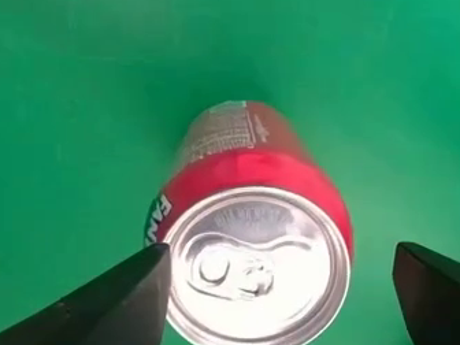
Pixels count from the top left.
Query: How far left or right should I steer the arm to line up with the upright red can near <253, 243>? A rough figure will do.
Result: 9 millimeters to the left
Query: Along the gripper's forward direction, how far do the fingertips have left to the upright red can near <253, 243>? A rough figure will do.
Result: around 15 millimeters
